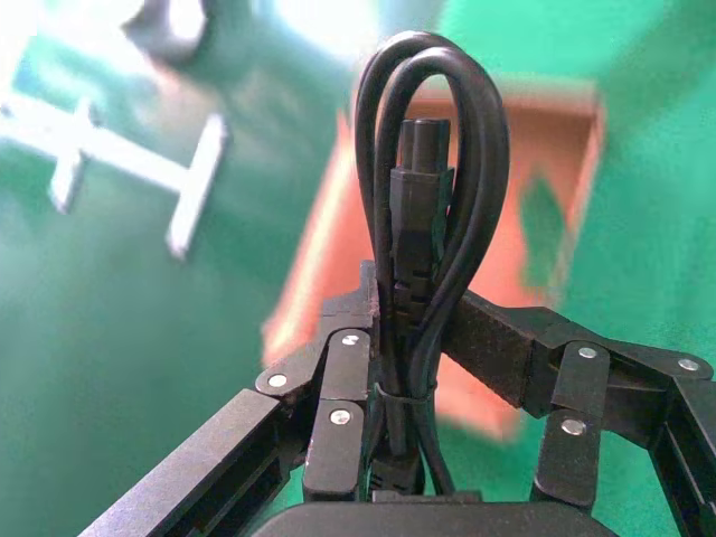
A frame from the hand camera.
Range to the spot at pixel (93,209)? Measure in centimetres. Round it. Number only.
64

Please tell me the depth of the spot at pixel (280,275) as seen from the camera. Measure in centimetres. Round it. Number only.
48

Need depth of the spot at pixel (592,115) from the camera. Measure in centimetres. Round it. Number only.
33

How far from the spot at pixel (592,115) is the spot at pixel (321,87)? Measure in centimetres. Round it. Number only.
28

